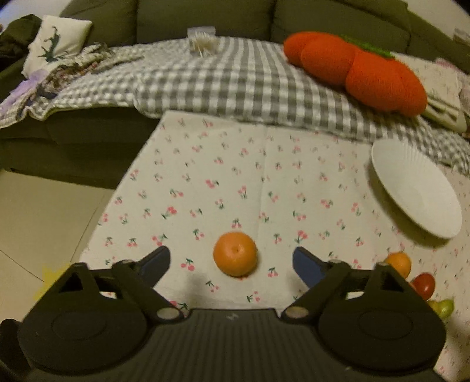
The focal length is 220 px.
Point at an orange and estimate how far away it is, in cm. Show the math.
Pixel: (235, 254)
Edge pixels: (212, 255), (258, 255)
Span in pixels = 258 - 212 = 46 px
Physical span ≈ 4.1 cm
Distance = focal length * physical span / span in pixels = 220 * 4.1 / 46 = 19.6 cm
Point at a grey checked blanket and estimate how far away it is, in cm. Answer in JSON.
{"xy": [235, 79], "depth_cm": 35.4}
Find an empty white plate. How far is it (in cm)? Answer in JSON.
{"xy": [414, 188], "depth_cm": 28.7}
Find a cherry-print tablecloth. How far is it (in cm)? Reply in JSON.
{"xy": [235, 176], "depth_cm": 28.6}
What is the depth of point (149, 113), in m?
0.370
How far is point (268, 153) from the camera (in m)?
0.319
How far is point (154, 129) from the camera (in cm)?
39.5
